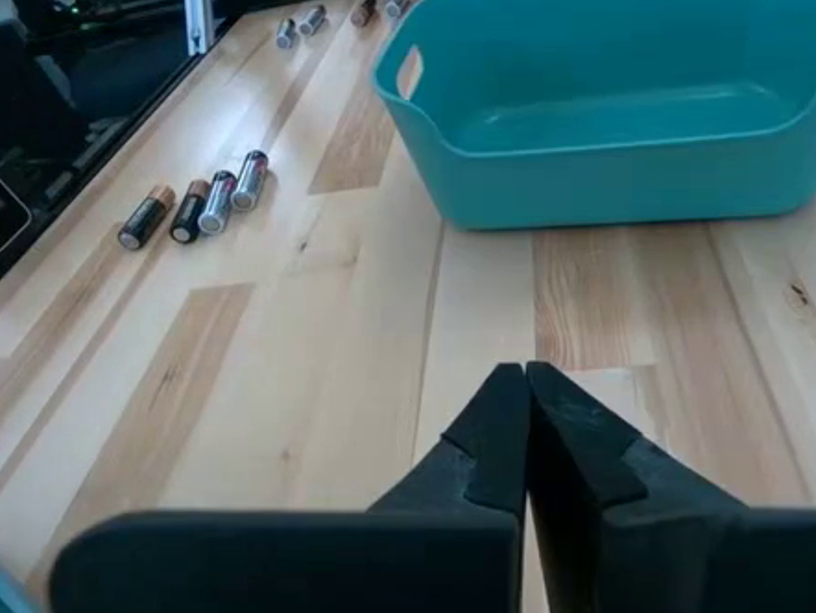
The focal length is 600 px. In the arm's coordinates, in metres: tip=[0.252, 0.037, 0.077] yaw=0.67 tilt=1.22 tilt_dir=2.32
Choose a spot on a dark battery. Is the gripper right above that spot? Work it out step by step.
Dark battery: pixel (185, 226)
Where the gripper would land: (566, 594)
Offset right in the picture ~ -0.189 m
Offset up in the picture ~ 0.211 m
Picture right, in the arm's axes = (cos(yaw), sin(yaw)) = (cos(0.67), sin(0.67)) = (0.784, 0.621)
Picture up, in the arm's axes = (-sin(yaw), cos(yaw)) = (-0.621, 0.784)
Move = offset right * picture right + offset up * picture up = -0.189 * (0.784, 0.621) + 0.211 * (-0.621, 0.784) = (-0.279, 0.048) m
New position = tip + move = (0.252, 0.037) + (-0.279, 0.048) = (-0.027, 0.085) m
Length of the move = sqrt((-0.279)**2 + 0.048**2) = 0.283 m
Lined up (within 0.02 m)? 0.283 >= 0.02, so no
